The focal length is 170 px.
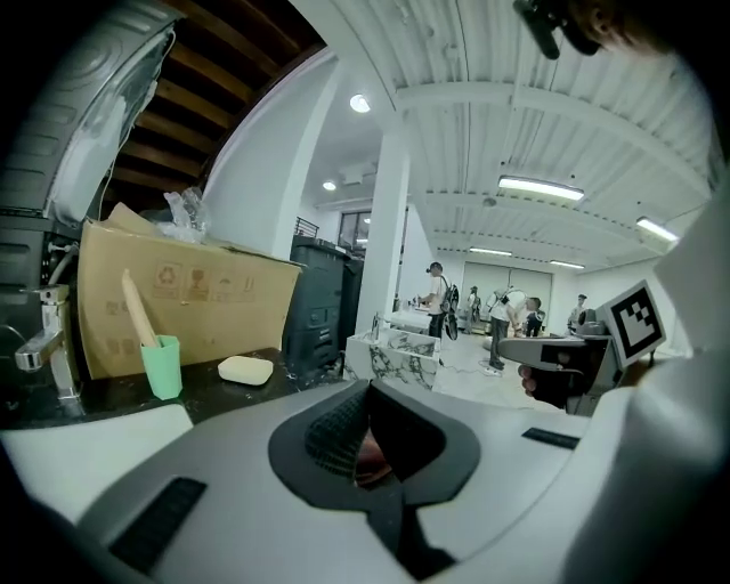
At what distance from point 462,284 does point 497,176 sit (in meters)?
3.57

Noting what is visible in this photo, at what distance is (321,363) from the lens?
45.02 inches

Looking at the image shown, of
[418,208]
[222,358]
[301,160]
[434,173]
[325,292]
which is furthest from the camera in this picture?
[418,208]

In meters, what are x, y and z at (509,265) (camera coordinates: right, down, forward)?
(4.206, -0.860, 4.269)

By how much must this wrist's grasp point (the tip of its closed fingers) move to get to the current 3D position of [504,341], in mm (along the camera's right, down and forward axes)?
(166, 8, 73)

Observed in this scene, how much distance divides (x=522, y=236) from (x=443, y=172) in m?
2.90

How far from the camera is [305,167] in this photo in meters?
0.70

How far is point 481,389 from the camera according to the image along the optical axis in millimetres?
1777

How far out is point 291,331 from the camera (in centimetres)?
94.8

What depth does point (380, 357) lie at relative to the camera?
778mm

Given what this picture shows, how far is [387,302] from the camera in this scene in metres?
1.36

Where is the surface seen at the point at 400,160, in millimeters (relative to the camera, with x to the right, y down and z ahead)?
(295, -1205, 1309)

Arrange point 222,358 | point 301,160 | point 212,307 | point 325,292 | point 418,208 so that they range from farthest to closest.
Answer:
point 418,208 > point 325,292 > point 301,160 > point 222,358 > point 212,307

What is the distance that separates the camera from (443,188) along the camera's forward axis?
250.0cm

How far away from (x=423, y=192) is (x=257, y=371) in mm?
3179

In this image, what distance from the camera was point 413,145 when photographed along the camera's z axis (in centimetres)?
159.1

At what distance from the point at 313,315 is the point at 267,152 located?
3.383 feet

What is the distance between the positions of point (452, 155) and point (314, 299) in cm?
239.2

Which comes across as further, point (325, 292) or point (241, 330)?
point (325, 292)

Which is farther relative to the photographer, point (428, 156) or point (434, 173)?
point (434, 173)

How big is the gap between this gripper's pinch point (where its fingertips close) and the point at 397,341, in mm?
1112

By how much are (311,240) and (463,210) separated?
3.33 m

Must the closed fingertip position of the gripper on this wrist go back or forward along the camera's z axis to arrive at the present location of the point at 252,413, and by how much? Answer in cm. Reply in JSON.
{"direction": "back", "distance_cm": 5.1}

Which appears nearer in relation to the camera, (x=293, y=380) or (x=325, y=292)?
(x=293, y=380)

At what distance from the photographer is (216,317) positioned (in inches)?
12.03

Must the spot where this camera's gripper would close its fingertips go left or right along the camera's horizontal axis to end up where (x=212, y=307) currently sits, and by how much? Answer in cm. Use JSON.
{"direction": "left", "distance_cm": 33.9}

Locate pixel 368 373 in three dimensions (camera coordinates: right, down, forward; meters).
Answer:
(0.004, 0.391, 0.800)
